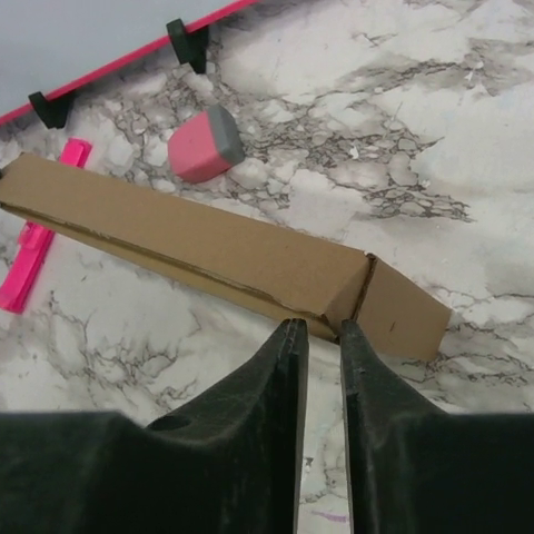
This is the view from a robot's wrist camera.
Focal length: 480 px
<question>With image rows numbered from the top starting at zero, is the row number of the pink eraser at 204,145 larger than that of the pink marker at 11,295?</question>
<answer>No.</answer>
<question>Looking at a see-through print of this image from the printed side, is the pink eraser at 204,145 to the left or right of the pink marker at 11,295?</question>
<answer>Right.</answer>
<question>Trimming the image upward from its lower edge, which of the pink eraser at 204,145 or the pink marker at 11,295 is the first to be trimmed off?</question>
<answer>The pink marker.</answer>
